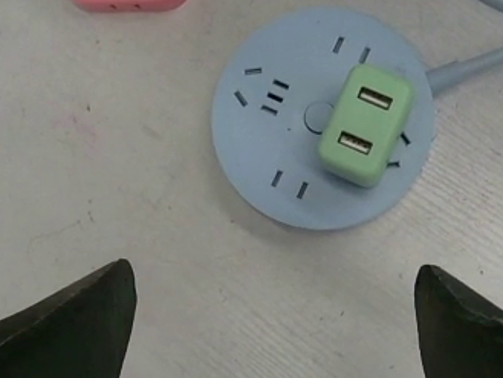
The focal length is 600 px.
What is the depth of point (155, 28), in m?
0.309
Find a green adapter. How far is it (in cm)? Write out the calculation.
Location: (367, 127)
Endpoints: (342, 176), (390, 72)
Size in the image = sqrt((390 - 342)^2 + (176 - 72)^2) = 115 px
True size: about 4.2 cm
Depth = focal length * true size / size in the image = 600 * 4.2 / 115 = 21.9 cm
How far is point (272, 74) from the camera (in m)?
0.272
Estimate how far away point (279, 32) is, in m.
0.273
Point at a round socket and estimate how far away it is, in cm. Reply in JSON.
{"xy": [269, 149], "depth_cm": 27.1}
